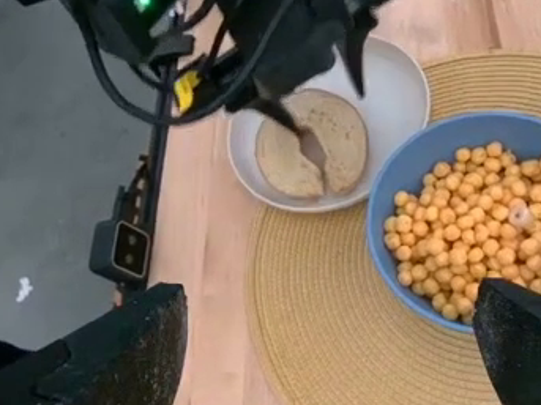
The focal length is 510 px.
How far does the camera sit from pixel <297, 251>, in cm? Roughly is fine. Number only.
43
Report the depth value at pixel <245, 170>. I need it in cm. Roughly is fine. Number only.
47
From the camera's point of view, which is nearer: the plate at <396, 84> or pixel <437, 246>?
pixel <437, 246>
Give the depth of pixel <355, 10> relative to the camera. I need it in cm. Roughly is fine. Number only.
34
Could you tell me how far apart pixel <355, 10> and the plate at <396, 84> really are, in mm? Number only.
125
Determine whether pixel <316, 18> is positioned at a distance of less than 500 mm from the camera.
Yes
